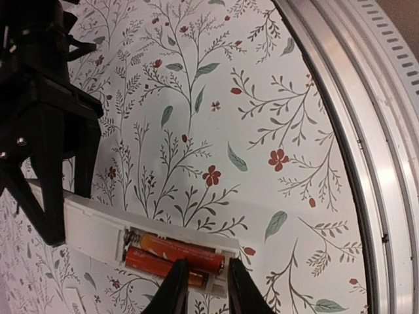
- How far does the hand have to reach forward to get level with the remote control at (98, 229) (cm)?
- Estimated 1.7 centimetres.
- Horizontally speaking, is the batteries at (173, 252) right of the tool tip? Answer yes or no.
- no
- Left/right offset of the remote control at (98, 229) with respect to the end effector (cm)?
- Roughly 5.9 centimetres to the left for the remote control at (98, 229).
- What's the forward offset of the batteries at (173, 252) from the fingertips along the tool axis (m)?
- Looks like 0.009 metres.
